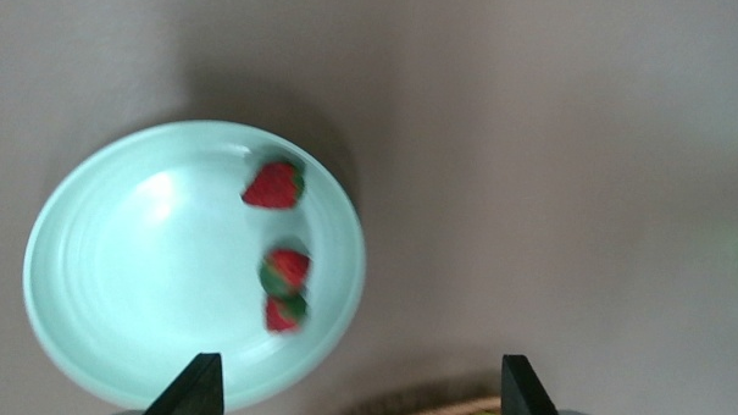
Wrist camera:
Question: Identify whether the red strawberry located at (277, 186) is left or right of the gripper in the image.
Answer: Left.

Question: How far ahead, along the approach direction, is the red strawberry located at (277, 186) from the gripper fingers?
Answer: Approx. 5.2 in.

